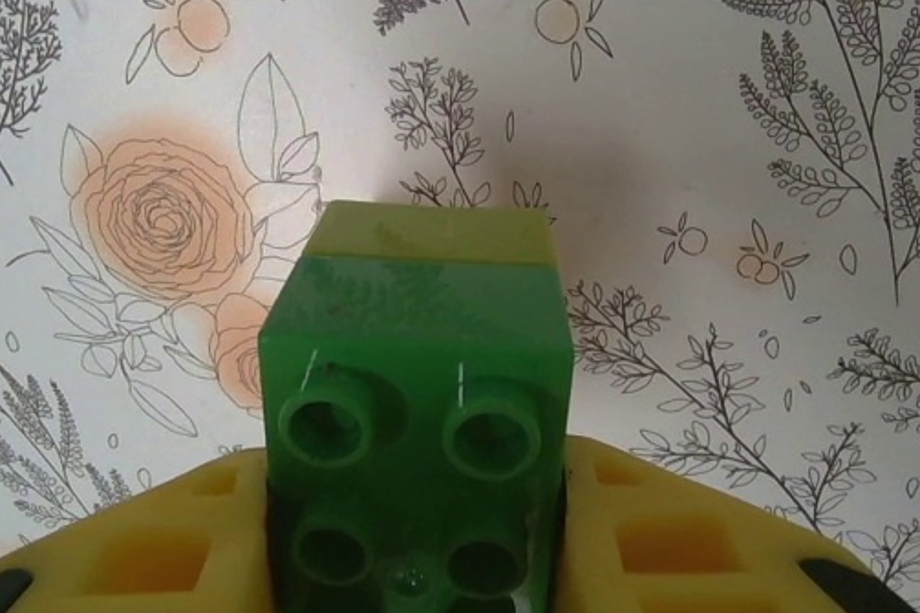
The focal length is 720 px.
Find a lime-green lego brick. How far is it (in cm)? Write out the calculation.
Location: (503, 236)
Edges: (316, 227), (552, 238)
Span in the image = sqrt((552 - 316)^2 + (238 - 227)^2) = 236 px
Physical span ≈ 3.2 cm
Distance from the camera = focal length * physical span / span in the image = 720 * 3.2 / 236 = 9.8 cm
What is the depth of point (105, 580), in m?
0.066
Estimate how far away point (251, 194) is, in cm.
14.9
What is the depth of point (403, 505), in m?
0.078
